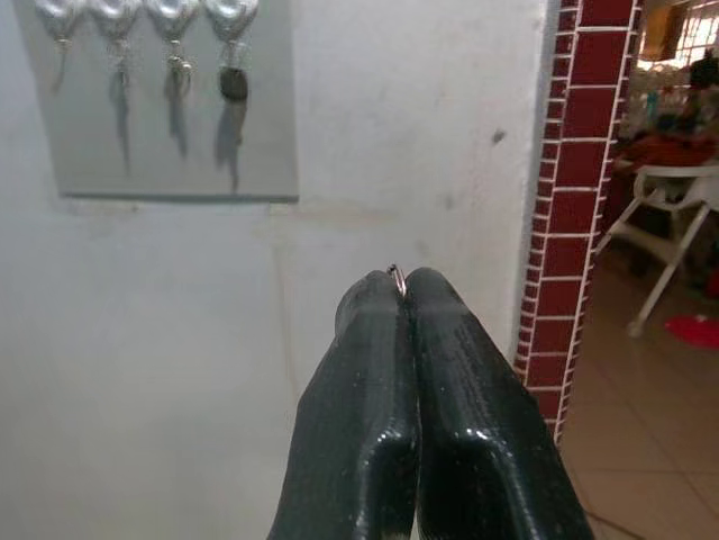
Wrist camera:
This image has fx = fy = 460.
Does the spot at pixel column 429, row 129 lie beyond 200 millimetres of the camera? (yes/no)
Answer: Yes
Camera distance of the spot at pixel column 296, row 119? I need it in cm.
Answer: It's about 51.1 centimetres away.
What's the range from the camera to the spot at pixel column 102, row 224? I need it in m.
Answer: Its depth is about 0.583 metres.
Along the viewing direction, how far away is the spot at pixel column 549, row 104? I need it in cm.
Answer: I'd say 48.7 centimetres.
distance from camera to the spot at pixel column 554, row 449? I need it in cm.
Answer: About 6.0 centimetres from the camera.
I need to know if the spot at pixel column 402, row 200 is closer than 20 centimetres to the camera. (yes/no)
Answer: No
